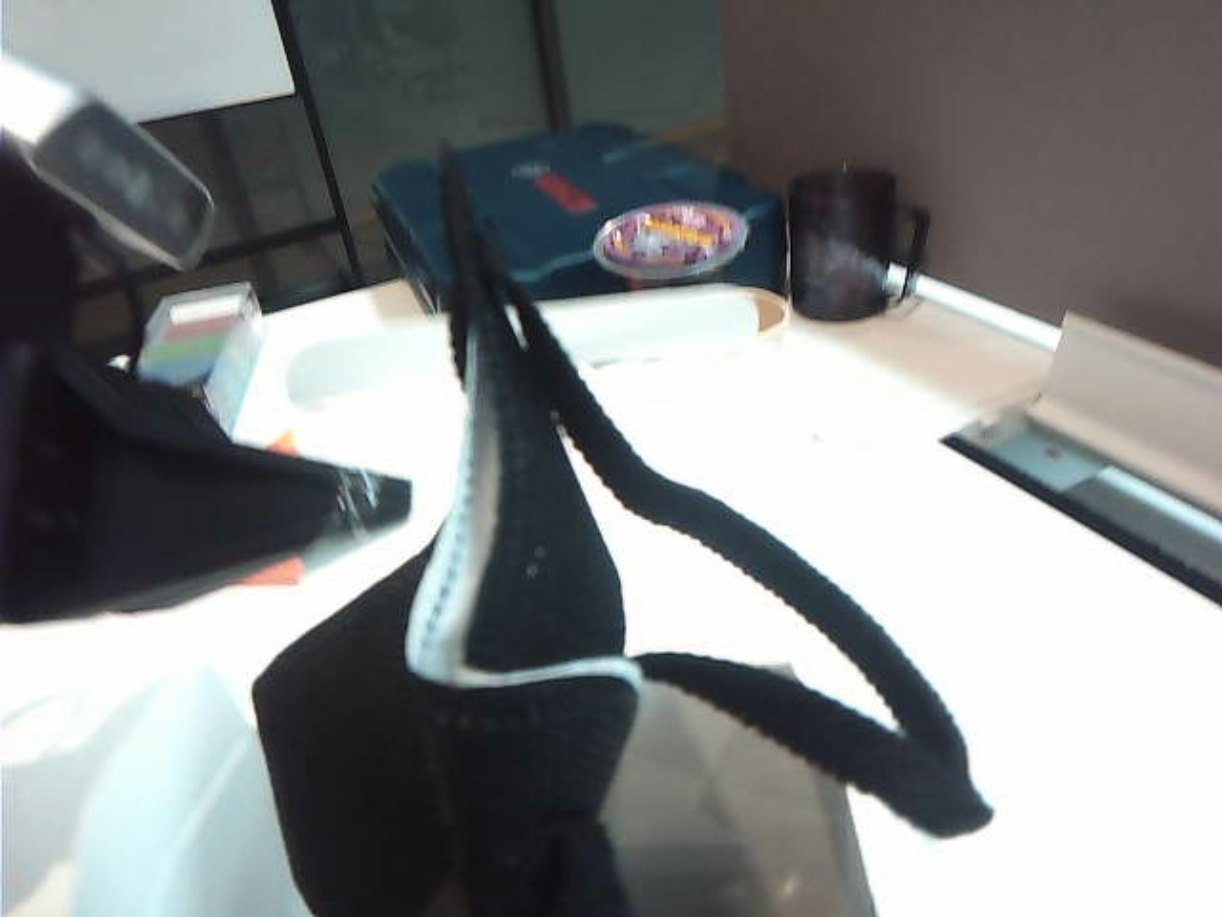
estimated width of the dark cup (centimetres): 9.6
sensor-to-dark cup distance (centimetres): 63.7
